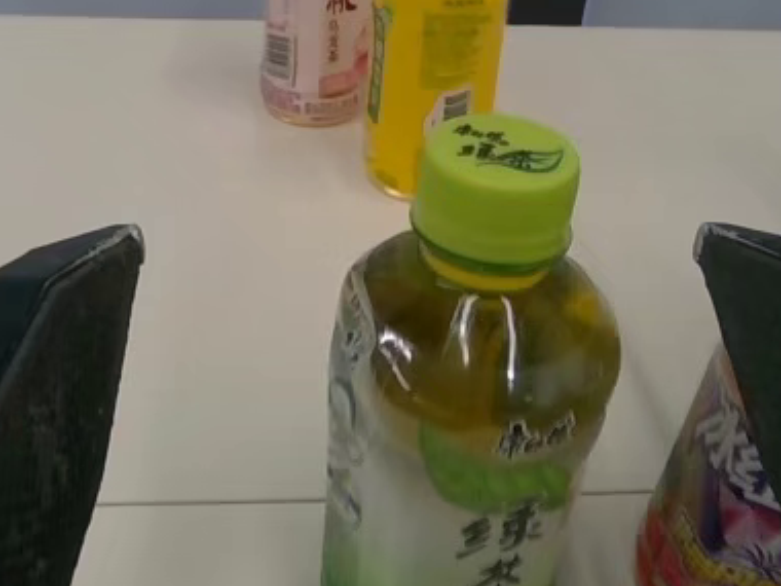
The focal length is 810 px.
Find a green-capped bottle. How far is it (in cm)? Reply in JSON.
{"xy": [467, 397], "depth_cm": 15.1}
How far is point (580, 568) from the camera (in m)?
0.244
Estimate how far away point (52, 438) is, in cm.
7.2
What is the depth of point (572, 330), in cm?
15.6
